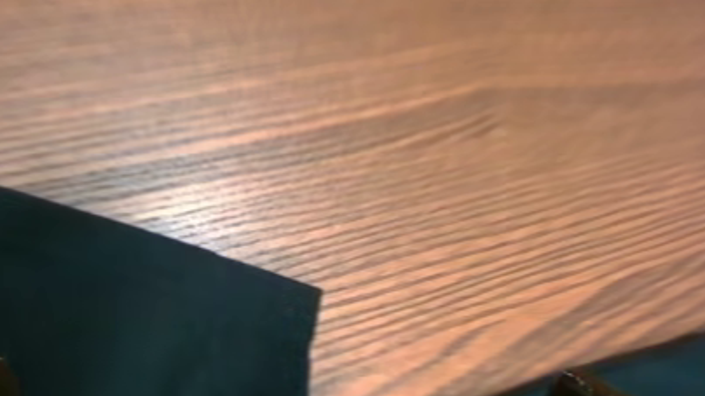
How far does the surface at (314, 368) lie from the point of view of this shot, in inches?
8.4 in.
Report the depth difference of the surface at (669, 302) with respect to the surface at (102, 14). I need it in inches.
3.7 in.
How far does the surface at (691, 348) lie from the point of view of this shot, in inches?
11.7 in.
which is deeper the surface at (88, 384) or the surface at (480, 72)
The surface at (480, 72).
